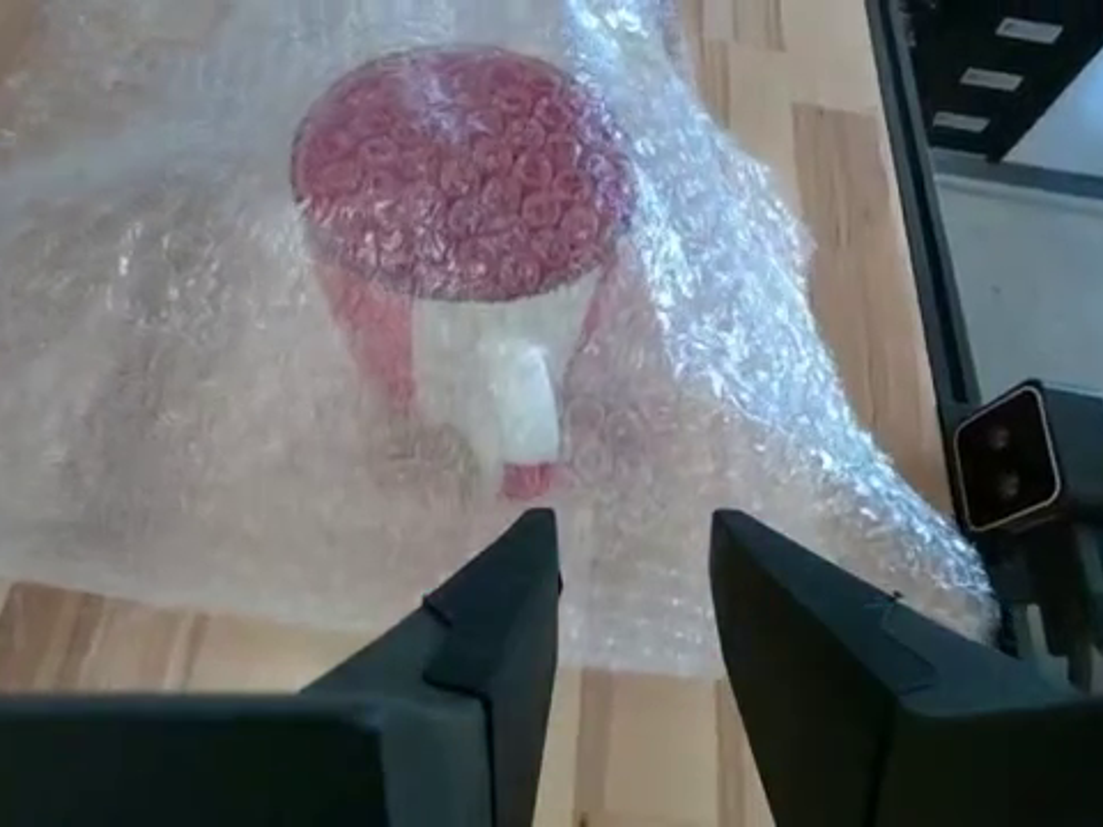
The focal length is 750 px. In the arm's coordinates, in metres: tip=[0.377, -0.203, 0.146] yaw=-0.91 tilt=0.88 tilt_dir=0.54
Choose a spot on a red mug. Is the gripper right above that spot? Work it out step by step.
Red mug: pixel (463, 184)
Spot straight below the gripper: (541, 709)
Gap right in the image: about -0.034 m
Gap up in the image: about 0.109 m
Image right, in the arm's axes = (cos(yaw), sin(yaw)) = (cos(-0.91), sin(-0.91)) = (0.614, -0.790)
Image up, in the arm's axes = (-sin(yaw), cos(yaw)) = (0.790, 0.614)
Move = gap right * image right + gap up * image up = -0.034 * (0.614, -0.790) + 0.109 * (0.790, 0.614) = (0.065, 0.094) m
New position = tip + move = (0.377, -0.203) + (0.065, 0.094) = (0.442, -0.109) m
Length of the move = sqrt(0.065^2 + 0.094^2) = 0.114 m
Lined up (within 0.02 m)? 0.114 >= 0.02, so no
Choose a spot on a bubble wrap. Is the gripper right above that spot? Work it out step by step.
Bubble wrap: pixel (228, 359)
Spot straight below the gripper: (541, 709)
Gap right in the image: about -0.120 m
Gap up in the image: about 0.118 m
Image right, in the arm's axes = (cos(yaw), sin(yaw)) = (cos(-0.91), sin(-0.91)) = (0.614, -0.790)
Image up, in the arm's axes = (-sin(yaw), cos(yaw)) = (0.790, 0.614)
Move = gap right * image right + gap up * image up = -0.120 * (0.614, -0.790) + 0.118 * (0.790, 0.614) = (0.020, 0.167) m
New position = tip + move = (0.377, -0.203) + (0.020, 0.167) = (0.397, -0.036) m
Length of the move = sqrt(0.020^2 + 0.167^2) = 0.168 m
Lined up (within 0.02 m)? 0.168 >= 0.02, so no
